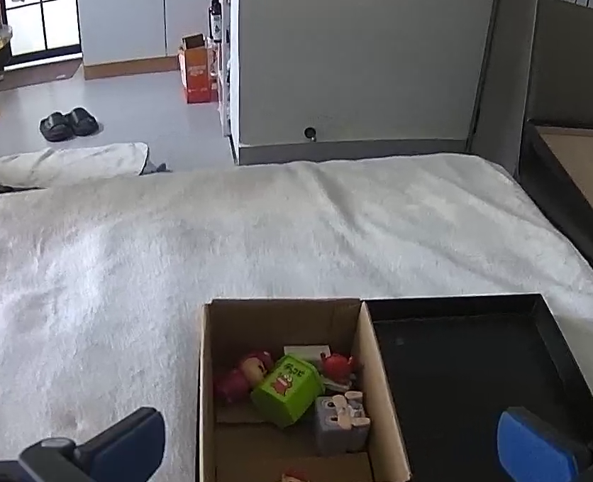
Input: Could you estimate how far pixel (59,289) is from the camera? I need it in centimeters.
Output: Roughly 61.4 cm.
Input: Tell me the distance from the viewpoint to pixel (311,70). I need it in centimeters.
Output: Close to 164.1 cm.
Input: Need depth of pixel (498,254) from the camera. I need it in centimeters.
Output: 68.2 cm or so.
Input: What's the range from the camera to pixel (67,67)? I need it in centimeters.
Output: That's 272.0 cm.
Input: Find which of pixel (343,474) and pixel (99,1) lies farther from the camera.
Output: That would be pixel (99,1).
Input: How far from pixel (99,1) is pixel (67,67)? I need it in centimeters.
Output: Roughly 53.7 cm.
